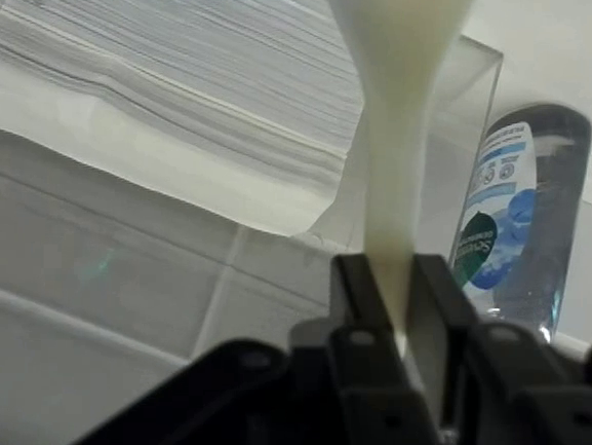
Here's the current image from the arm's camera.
Estimate the camera's range to the spot at (542, 30).
a) 27 inches
b) 82 inches
c) 47 inches
d) 16 inches
d)

The spot at (388, 321) — depth?
a) 5 inches
b) 3 inches
c) 10 inches
a)

Which sits further from the lens, the spot at (199, 225) or the spot at (473, 335)?
a) the spot at (473, 335)
b) the spot at (199, 225)
b)

Distance of the spot at (239, 24) from the lens?
a) 71 inches
b) 152 inches
c) 15 inches
d) 33 inches
c)

How far away from the viewer does the spot at (471, 349) sit?
a) 9 inches
b) 3 inches
c) 15 inches
d) 5 inches
d)

